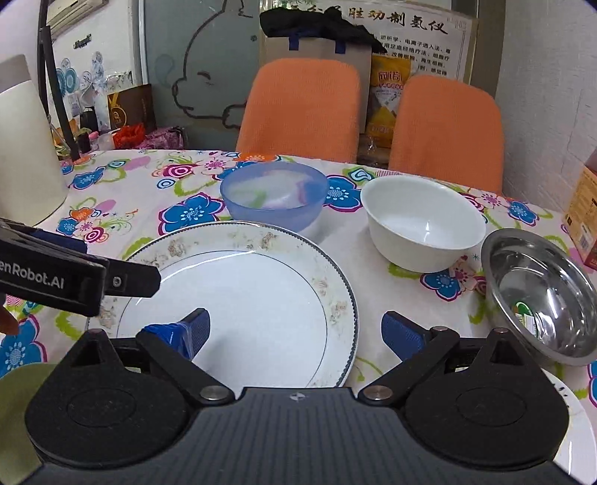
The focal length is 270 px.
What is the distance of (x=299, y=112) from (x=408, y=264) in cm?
66.7

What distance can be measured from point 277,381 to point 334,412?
108 mm

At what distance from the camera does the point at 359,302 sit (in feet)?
0.659

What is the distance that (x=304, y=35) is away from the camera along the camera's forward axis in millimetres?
830

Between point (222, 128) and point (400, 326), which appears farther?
point (222, 128)

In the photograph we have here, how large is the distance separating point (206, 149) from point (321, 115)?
0.996 metres

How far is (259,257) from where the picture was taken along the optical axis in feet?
0.719

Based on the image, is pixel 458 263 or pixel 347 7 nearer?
pixel 458 263

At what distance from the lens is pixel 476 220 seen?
0.211 metres

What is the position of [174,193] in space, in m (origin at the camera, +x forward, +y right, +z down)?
(0.322, -0.157, -0.063)

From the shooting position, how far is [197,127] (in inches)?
55.91

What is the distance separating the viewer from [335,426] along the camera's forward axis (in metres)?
0.046

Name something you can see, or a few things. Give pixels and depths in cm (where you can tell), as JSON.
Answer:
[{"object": "translucent blue bowl", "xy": [274, 194], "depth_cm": 30.6}, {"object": "steel bowl", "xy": [540, 294]}, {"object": "white bowl", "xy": [423, 221], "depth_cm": 26.4}]

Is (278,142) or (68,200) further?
(278,142)

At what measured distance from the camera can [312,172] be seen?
0.274 metres

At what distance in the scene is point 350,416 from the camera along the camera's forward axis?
0.048 metres

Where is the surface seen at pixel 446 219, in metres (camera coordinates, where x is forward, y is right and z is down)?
(0.245, 0.144, -0.024)

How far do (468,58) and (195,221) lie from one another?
1.277 meters
